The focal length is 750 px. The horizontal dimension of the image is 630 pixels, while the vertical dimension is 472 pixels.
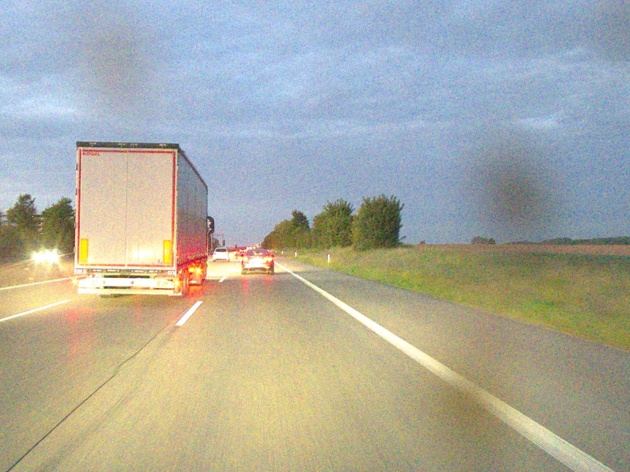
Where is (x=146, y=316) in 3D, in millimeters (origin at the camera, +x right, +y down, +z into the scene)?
(-3683, 1688, 16138)

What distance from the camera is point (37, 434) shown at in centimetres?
591

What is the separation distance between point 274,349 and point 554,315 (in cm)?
682

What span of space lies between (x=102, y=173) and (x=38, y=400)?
10.5 meters

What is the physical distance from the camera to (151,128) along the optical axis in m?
17.2

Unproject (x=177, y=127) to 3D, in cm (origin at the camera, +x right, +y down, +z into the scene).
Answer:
(-321, -243, 1729)

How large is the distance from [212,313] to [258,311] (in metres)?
1.31

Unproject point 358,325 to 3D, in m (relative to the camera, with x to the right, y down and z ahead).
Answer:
(0.85, 1.69, 14.76)

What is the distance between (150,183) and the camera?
17260 mm

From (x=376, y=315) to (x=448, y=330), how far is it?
3047 mm

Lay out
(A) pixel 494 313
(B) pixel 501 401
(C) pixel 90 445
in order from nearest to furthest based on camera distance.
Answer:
1. (C) pixel 90 445
2. (B) pixel 501 401
3. (A) pixel 494 313

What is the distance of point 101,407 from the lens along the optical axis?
7050 mm

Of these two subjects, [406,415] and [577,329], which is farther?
[577,329]

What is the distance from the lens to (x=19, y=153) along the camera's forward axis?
16.5 metres

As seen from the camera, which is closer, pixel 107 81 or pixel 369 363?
pixel 369 363

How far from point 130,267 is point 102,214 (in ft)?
4.37

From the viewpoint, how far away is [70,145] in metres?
17.0

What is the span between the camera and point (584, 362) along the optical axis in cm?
1038

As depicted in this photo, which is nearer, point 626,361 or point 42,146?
point 626,361

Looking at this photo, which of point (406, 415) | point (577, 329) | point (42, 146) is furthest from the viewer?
point (42, 146)

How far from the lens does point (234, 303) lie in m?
20.3

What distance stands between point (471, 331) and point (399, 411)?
7306 millimetres

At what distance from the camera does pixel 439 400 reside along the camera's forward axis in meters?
7.66
